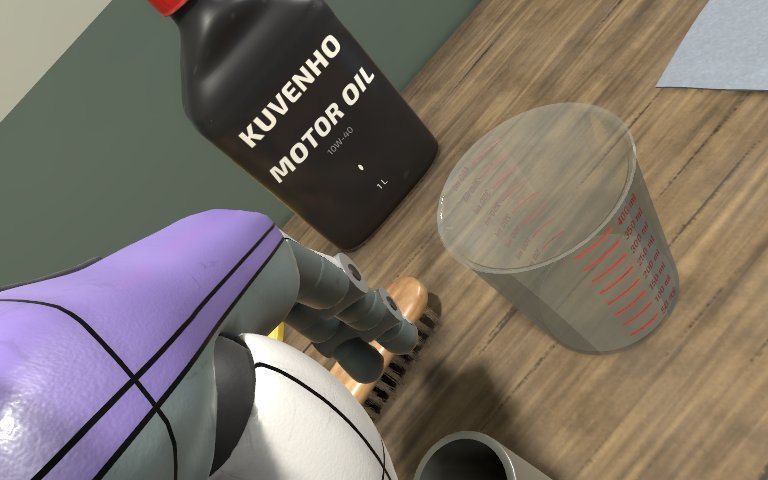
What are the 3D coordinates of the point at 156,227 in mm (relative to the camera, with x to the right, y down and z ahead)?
(-190, -10, 480)

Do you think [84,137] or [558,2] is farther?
[558,2]

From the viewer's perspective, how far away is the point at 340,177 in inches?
16.05

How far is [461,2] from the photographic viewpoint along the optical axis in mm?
540

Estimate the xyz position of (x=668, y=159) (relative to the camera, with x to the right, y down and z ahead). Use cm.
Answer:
(16.1, -4.6, 32.5)

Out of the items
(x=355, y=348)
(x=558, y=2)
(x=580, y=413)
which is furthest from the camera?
(x=558, y=2)

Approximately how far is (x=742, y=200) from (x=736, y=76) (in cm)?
8.6

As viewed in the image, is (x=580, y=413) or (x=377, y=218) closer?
(x=580, y=413)

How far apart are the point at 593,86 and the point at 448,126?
0.386ft

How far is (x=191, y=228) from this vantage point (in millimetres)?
114

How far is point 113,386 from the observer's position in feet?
0.21

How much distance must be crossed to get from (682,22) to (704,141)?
0.352ft

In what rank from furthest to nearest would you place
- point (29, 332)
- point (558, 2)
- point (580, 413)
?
1. point (558, 2)
2. point (580, 413)
3. point (29, 332)

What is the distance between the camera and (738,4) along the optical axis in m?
0.36

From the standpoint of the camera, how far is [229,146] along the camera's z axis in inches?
14.41

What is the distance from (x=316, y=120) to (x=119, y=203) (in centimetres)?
18.9

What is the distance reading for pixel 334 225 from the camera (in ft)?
1.39

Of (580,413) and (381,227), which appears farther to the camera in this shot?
(381,227)

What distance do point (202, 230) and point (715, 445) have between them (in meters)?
0.23

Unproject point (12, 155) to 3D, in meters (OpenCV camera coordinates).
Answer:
(-0.265, -0.060, 0.409)

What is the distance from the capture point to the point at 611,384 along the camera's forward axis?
0.28 metres

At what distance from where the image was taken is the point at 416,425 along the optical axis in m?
0.33

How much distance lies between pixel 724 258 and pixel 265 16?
285 millimetres
